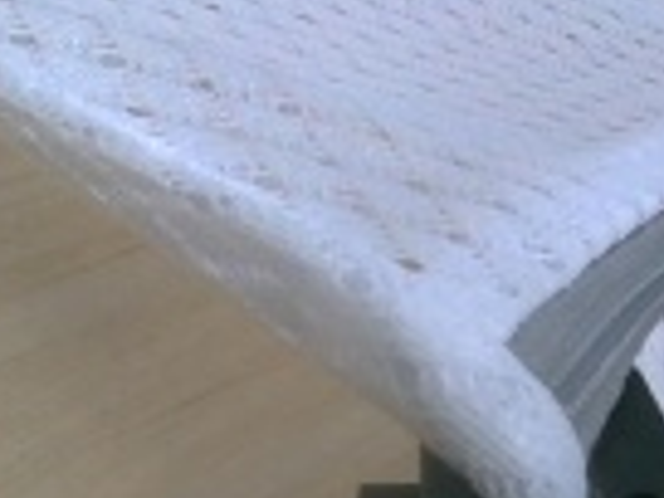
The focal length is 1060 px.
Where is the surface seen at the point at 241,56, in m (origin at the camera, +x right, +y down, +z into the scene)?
(-0.014, -0.031, 0.179)

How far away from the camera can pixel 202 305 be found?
170 mm

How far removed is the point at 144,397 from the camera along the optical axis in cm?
15.7

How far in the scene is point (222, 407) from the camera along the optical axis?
0.533 ft

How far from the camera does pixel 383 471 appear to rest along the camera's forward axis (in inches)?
6.76

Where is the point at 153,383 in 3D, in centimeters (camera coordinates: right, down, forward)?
(-2.6, 2.0, 15.9)

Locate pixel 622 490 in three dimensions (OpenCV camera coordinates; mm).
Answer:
(23, 19, 80)

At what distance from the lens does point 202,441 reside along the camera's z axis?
0.158 meters

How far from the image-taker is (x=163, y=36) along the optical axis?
17.5 centimetres

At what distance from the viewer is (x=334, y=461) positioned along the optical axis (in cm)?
16.8

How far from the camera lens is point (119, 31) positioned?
6.74 inches

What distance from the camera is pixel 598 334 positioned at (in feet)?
0.344
